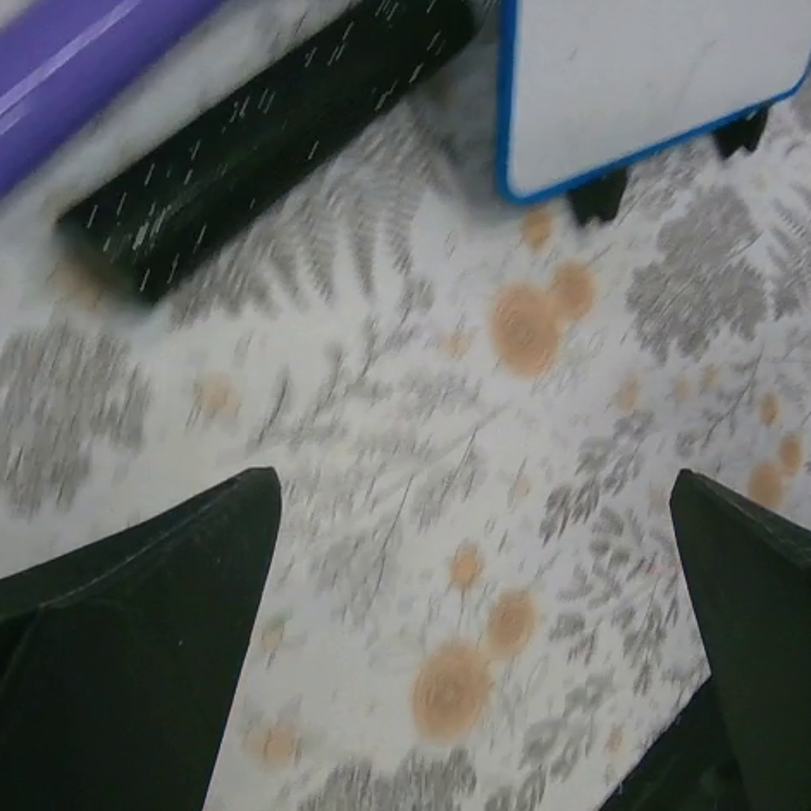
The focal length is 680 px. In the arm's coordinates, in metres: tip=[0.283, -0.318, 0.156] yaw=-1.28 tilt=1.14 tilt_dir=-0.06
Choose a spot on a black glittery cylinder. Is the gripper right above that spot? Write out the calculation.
Black glittery cylinder: pixel (154, 224)
Spot straight below the gripper: (266, 492)
Offset right in the image ≈ -0.053 m
Offset up in the image ≈ 0.081 m
Image right, in the arm's axes = (cos(yaw), sin(yaw)) = (cos(-1.28), sin(-1.28)) = (0.287, -0.958)
Image up, in the arm's axes = (-sin(yaw), cos(yaw)) = (0.958, 0.287)
Move = offset right · image right + offset up · image up = -0.053 · (0.287, -0.958) + 0.081 · (0.958, 0.287) = (0.062, 0.074) m
Goal = tip + move = (0.283, -0.318) + (0.062, 0.074) = (0.345, -0.244) m
Distance to move = √(0.062² + 0.074²) = 0.097 m
Lined up (within 0.02 m)? 0.097 ≥ 0.02, so no
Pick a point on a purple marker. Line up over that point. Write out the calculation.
Purple marker: pixel (35, 83)
Spot straight below the gripper: (266, 492)
Offset right in the image ≈ -0.087 m
Offset up in the image ≈ 0.118 m
Image right, in the arm's axes = (cos(yaw), sin(yaw)) = (cos(-1.28), sin(-1.28)) = (0.287, -0.958)
Image up, in the arm's axes = (-sin(yaw), cos(yaw)) = (0.958, 0.287)
Move = offset right · image right + offset up · image up = -0.087 · (0.287, -0.958) + 0.118 · (0.958, 0.287) = (0.088, 0.117) m
Goal = tip + move = (0.283, -0.318) + (0.088, 0.117) = (0.371, -0.201) m
Distance to move = √(0.088² + 0.117²) = 0.146 m
Lined up to begin with (within 0.02 m)? 0.146 ≥ 0.02, so no
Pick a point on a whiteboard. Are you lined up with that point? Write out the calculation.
Whiteboard: pixel (620, 71)
Spot straight below the gripper: (266, 492)
Offset right in the image ≈ 0.135 m
Offset up in the image ≈ 0.197 m
Image right, in the arm's axes = (cos(yaw), sin(yaw)) = (cos(-1.28), sin(-1.28)) = (0.287, -0.958)
Image up, in the arm's axes = (-sin(yaw), cos(yaw)) = (0.958, 0.287)
Move = offset right · image right + offset up · image up = 0.135 · (0.287, -0.958) + 0.197 · (0.958, 0.287) = (0.227, -0.073) m
Goal = tip + move = (0.283, -0.318) + (0.227, -0.073) = (0.510, -0.391) m
Distance to move = √(0.227² + (-0.073)²) = 0.238 m
Lined up (within 0.02 m)? 0.238 ≥ 0.02, so no
